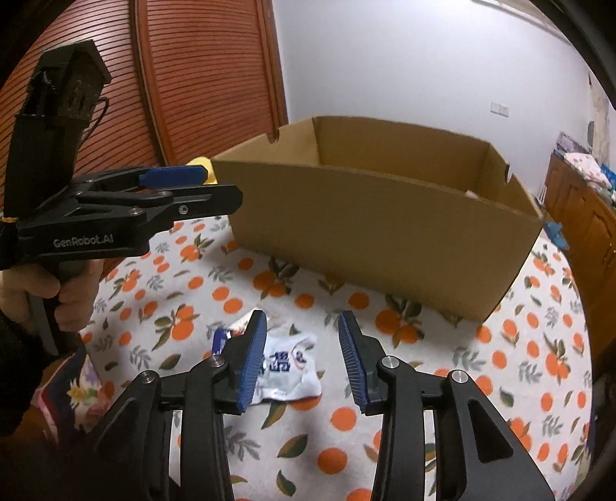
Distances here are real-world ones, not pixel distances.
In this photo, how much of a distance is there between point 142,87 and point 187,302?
811mm

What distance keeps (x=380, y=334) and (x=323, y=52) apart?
7.410 ft

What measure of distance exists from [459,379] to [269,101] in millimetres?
1372

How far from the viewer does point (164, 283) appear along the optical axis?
270 millimetres

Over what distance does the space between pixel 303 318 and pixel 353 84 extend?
2117 millimetres

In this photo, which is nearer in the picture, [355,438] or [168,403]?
[168,403]

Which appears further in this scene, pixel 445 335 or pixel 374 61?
pixel 374 61

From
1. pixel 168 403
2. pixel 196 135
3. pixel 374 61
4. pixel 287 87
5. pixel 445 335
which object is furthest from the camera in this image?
pixel 287 87

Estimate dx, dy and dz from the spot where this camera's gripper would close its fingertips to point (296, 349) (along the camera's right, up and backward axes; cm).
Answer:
(-0.5, -3.8, -5.0)

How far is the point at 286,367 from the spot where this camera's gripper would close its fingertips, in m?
0.059

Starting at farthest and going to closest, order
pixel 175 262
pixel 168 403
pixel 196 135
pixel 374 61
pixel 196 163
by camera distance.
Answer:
pixel 374 61 > pixel 196 135 > pixel 196 163 > pixel 175 262 > pixel 168 403

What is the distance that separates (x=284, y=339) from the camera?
194mm

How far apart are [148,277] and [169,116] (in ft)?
2.286

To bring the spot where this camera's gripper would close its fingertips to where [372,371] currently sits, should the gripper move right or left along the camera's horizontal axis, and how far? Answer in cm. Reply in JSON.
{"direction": "right", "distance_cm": 2.4}

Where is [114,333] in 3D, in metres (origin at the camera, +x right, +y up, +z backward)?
(-0.229, -0.095, -0.212)

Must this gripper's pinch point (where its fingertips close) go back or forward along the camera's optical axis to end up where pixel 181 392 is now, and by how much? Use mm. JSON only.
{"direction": "back", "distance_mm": 65}

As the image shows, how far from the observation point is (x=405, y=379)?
2.62 inches

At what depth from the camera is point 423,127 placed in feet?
0.940

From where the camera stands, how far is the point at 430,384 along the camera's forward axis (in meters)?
0.068

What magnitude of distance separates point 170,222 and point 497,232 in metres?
0.204

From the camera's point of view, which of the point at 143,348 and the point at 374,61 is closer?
the point at 143,348

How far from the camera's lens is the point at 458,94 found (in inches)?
48.69

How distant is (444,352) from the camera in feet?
0.550

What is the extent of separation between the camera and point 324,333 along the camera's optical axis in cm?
20.2

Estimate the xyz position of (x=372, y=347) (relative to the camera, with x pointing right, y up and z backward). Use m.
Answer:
(0.029, -0.038, -0.089)

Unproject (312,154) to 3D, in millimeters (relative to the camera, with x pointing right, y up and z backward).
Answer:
(19, 177, -390)

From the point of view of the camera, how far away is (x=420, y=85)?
135.4cm
